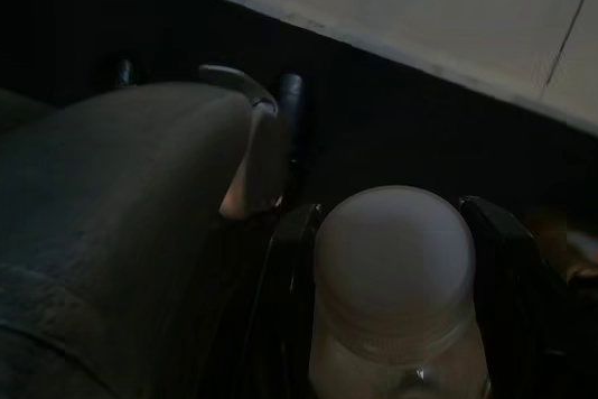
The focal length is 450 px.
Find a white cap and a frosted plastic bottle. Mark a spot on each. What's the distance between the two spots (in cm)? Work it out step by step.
White cap: pixel (394, 256), depth ≈ 9.0 cm
Frosted plastic bottle: pixel (398, 345), depth ≈ 8.6 cm
Offset across the image ≈ 1.6 cm
Depth offset = 9.0 - 8.6 = 0.4 cm
Total distance = sqrt(offset across the image^2 + depth offset^2) = sqrt(1.6^2 + 0.4^2) = 1.6 cm
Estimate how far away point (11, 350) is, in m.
0.10
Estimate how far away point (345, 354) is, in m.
0.09
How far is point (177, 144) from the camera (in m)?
0.17
